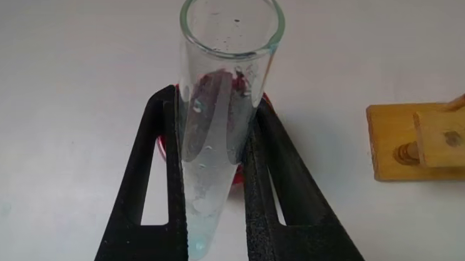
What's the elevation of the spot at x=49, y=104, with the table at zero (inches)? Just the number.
0.0

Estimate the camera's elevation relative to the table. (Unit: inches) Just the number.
14.2

